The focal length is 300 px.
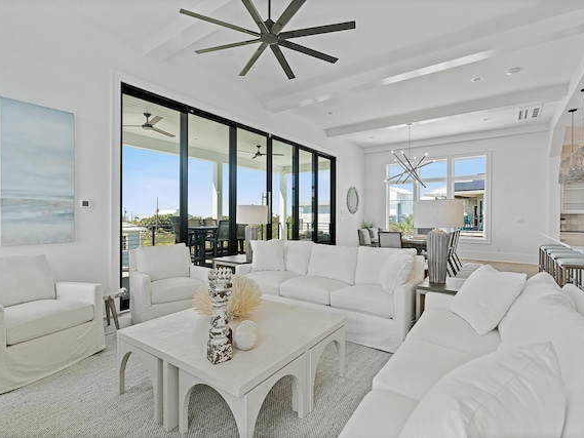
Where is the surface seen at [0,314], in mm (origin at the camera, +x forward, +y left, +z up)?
(1937, 1871, -613)

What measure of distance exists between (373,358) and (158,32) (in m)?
4.17

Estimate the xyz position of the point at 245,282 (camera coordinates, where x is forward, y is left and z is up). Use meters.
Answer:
(2.30, 0.35, -0.48)

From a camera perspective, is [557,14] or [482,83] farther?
[482,83]

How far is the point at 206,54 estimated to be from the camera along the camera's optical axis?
13.6 ft

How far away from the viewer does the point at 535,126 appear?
7014 millimetres

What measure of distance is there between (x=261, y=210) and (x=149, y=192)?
1.53 m

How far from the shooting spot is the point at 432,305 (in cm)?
261

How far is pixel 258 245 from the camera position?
13.2 feet

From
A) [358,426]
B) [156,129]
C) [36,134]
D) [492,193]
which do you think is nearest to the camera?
[358,426]

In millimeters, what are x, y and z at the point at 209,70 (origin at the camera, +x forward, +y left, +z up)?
(4544, 1234, 2228)

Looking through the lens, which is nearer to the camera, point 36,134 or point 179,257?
point 36,134

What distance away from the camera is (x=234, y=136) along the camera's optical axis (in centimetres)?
522

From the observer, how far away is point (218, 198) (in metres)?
5.06

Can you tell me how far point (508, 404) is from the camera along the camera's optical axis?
73cm

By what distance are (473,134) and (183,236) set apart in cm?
739

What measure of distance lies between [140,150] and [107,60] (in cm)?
108

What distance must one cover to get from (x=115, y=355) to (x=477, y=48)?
4.92m

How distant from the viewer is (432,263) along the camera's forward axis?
3.01 metres

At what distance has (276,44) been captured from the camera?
2785 millimetres

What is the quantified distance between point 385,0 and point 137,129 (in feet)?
10.9

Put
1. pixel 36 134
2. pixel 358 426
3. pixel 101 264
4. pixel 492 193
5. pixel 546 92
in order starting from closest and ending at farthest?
pixel 358 426 < pixel 36 134 < pixel 101 264 < pixel 546 92 < pixel 492 193

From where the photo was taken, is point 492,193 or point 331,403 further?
point 492,193
